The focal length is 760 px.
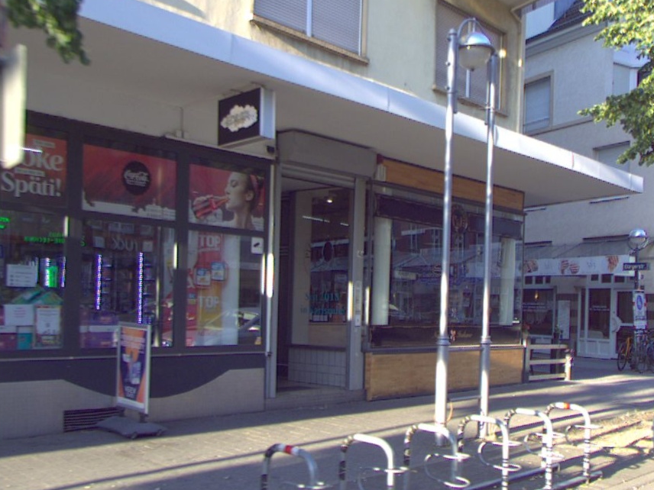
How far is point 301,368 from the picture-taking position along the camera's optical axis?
1229 cm

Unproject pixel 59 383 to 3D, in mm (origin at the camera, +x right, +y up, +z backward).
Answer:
(-2849, -1422, -7973)

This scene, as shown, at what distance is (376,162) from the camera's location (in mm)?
11310

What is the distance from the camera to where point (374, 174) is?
38.1 ft

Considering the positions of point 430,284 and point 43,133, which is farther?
point 430,284

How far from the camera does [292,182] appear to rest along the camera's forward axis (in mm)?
12189

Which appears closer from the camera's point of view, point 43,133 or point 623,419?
point 43,133

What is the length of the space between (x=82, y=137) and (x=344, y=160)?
12.4ft

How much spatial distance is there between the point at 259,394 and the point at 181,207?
2.58 meters

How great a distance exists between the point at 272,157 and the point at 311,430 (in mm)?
3593

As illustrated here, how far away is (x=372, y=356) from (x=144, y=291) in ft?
11.5

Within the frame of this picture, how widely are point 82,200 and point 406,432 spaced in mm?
4400

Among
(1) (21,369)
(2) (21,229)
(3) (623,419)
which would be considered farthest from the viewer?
(2) (21,229)

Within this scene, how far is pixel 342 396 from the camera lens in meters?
11.0

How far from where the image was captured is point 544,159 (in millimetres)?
12167

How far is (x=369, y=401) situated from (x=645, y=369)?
10.5 metres

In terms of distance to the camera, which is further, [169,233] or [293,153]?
[293,153]

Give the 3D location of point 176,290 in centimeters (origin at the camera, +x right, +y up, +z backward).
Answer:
(-181, -53, -908)

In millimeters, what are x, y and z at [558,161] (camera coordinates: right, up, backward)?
(3685, 1271, -12273)

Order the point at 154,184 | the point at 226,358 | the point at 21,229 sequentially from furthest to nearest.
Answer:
1. the point at 21,229
2. the point at 226,358
3. the point at 154,184

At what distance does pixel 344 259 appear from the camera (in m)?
11.8

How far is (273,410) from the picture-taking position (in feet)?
32.6

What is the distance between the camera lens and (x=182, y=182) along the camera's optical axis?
30.1ft
